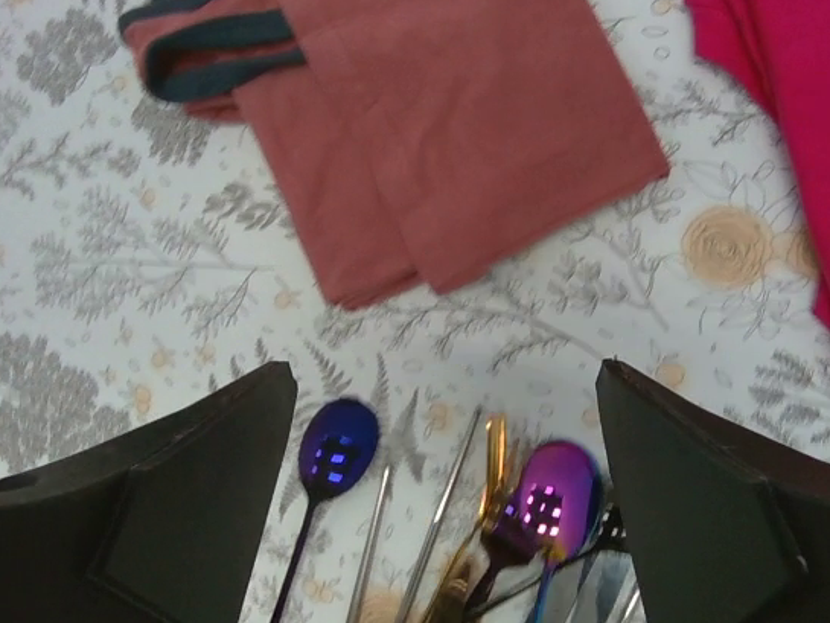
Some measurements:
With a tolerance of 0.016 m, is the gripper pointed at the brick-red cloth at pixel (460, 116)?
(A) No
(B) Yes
A
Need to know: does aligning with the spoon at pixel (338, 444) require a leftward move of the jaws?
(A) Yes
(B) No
A
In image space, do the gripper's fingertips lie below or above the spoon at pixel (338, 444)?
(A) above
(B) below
A
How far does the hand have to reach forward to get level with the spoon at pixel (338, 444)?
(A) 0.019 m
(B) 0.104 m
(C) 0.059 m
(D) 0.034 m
C
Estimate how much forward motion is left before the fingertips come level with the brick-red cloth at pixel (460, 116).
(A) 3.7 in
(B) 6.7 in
B
